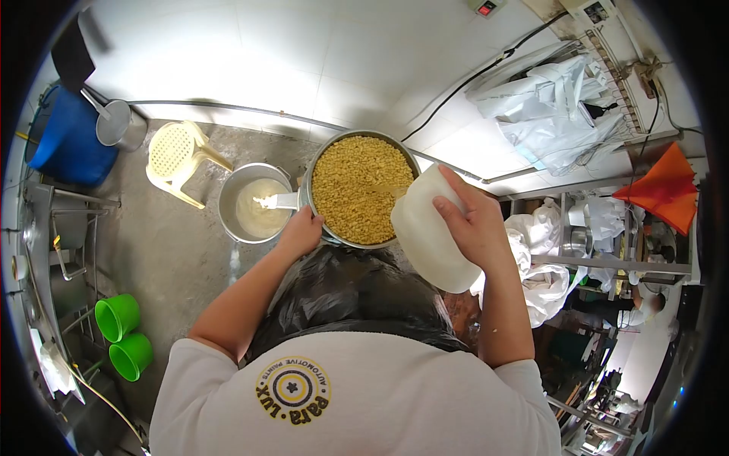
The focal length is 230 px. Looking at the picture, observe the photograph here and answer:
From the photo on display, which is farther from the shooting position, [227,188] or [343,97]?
[227,188]

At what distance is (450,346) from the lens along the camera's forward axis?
10.42 inches

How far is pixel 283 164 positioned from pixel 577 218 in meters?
1.934

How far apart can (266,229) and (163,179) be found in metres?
0.659

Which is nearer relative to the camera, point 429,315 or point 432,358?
point 432,358

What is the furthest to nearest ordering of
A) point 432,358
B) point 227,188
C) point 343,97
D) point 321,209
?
1. point 227,188
2. point 343,97
3. point 321,209
4. point 432,358

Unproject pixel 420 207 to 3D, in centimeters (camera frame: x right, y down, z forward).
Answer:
(9.0, -3.6, 33.2)

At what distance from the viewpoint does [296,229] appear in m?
0.456

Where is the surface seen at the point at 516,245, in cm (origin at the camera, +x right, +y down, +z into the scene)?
(90.3, 7.8, 112.8)

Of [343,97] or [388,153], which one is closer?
[388,153]

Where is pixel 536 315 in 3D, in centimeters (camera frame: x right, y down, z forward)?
(118.1, 55.6, 115.8)

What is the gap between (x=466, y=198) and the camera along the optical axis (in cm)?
28.4

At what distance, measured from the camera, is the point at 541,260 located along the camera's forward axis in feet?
4.138

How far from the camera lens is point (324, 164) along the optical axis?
21.26 inches

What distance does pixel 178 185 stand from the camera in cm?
80.7

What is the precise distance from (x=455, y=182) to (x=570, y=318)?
11.109 feet

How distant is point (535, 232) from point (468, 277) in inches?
47.09

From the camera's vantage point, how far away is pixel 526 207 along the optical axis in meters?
1.388

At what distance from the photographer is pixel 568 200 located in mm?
967

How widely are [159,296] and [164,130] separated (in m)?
1.146

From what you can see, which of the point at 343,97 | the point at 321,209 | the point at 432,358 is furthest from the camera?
the point at 343,97

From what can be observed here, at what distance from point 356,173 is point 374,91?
0.417m

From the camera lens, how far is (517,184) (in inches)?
49.35
